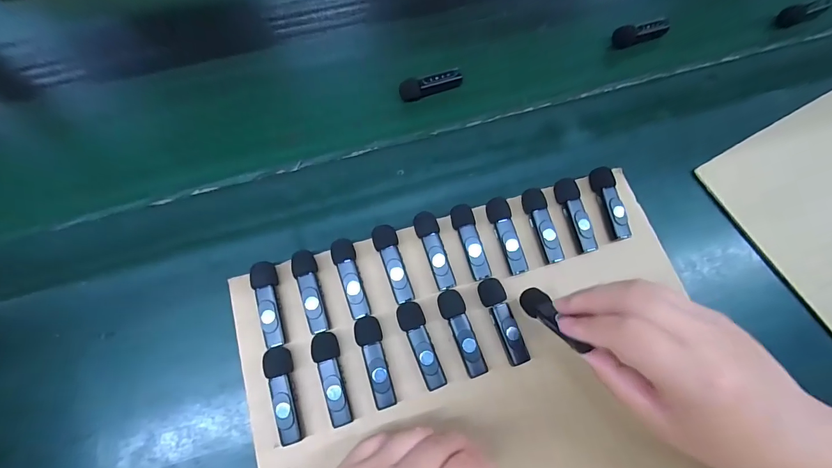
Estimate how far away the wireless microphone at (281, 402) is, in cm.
26.3
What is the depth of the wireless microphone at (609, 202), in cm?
31.6
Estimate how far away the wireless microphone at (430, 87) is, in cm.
36.8
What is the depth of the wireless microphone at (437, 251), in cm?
29.7
